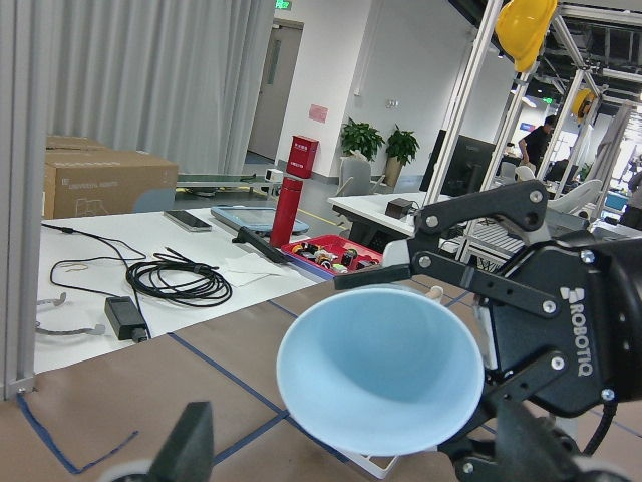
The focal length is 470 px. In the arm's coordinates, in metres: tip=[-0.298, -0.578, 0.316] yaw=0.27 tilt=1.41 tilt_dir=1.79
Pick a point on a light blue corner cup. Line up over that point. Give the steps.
Light blue corner cup: at (379, 369)
Spot straight below the gripper: below the picture
Offset right in the picture ≈ 0.021 m
Offset up in the picture ≈ 0.069 m
Picture right, in the arm's axes = (cos(yaw), sin(yaw)) = (cos(0.27), sin(0.27)) = (0.964, 0.267)
Picture up, in the arm's axes = (-sin(yaw), cos(yaw)) = (-0.267, 0.964)
Move = offset right * picture right + offset up * picture up = 0.021 * (0.964, 0.267) + 0.069 * (-0.267, 0.964) = (0.002, 0.072) m
Goal = tip + move = (-0.298, -0.578) + (0.002, 0.072) = (-0.296, -0.506) m
Length of the move = sqrt(0.002^2 + 0.072^2) = 0.072 m
Lined up already (within 0.02 m)? 0.072 >= 0.02, so no
